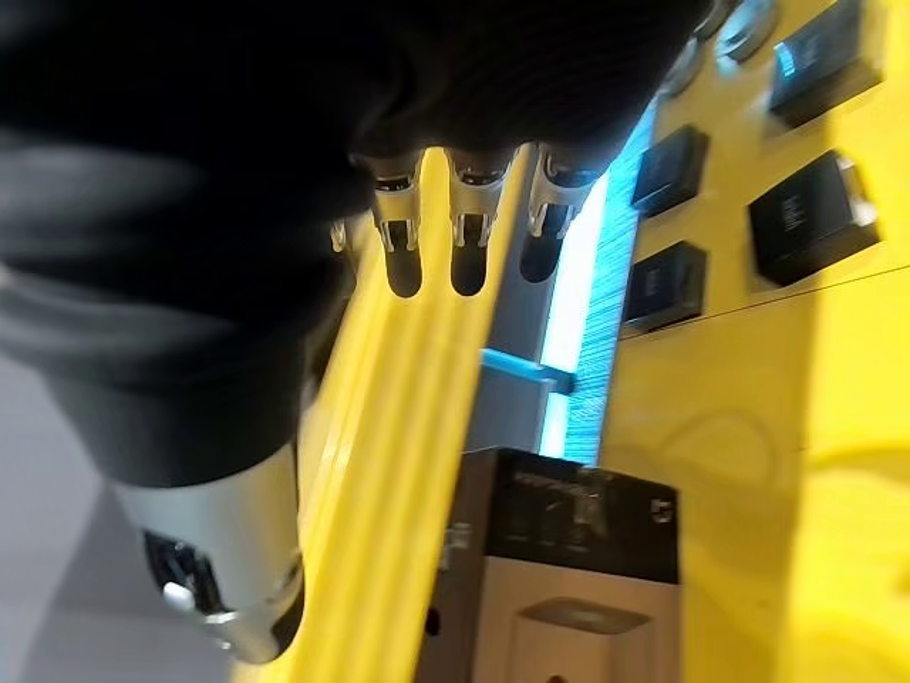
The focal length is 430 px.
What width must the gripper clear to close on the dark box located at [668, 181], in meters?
0.099 meters
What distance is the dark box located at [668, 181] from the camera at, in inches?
25.9 inches
